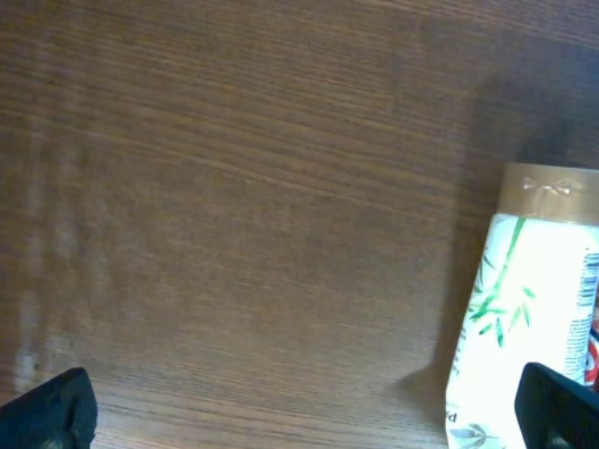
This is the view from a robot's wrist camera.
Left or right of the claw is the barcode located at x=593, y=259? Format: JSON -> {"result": "right"}
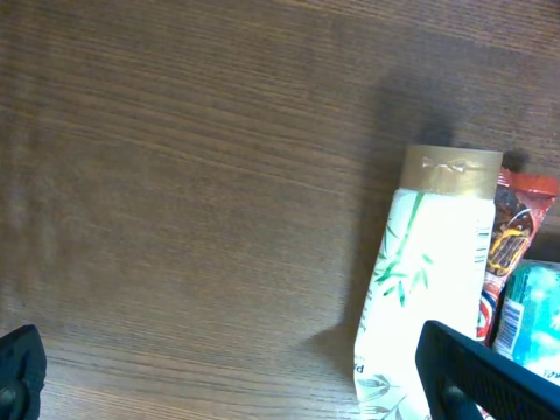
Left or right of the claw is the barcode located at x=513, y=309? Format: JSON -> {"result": "right"}
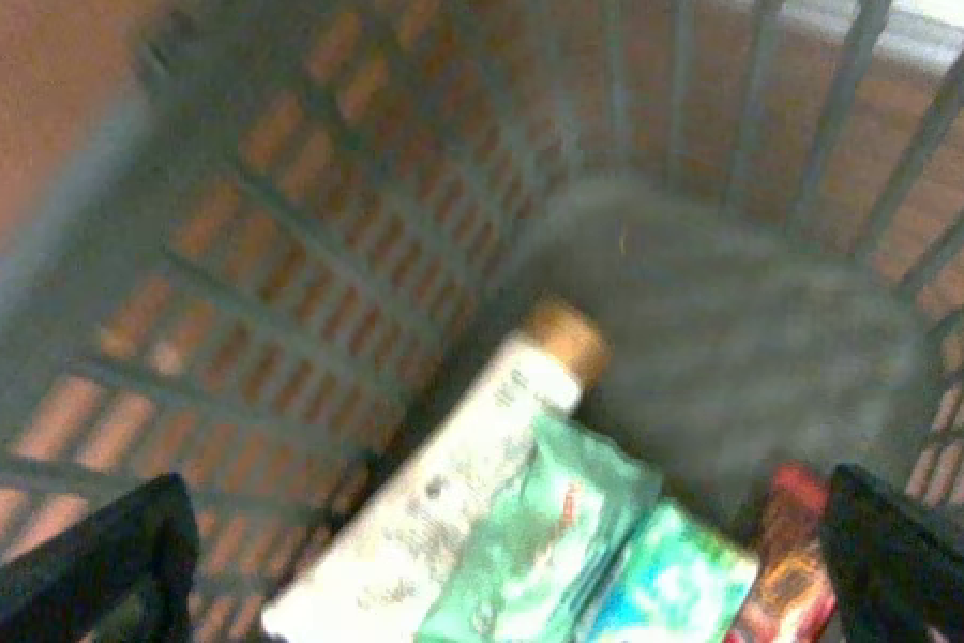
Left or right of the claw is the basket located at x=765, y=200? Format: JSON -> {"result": "right"}
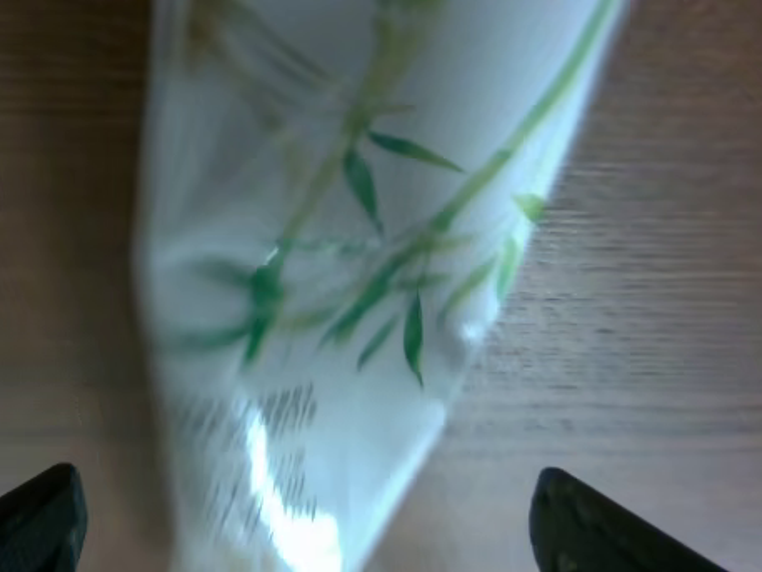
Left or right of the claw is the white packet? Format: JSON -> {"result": "right"}
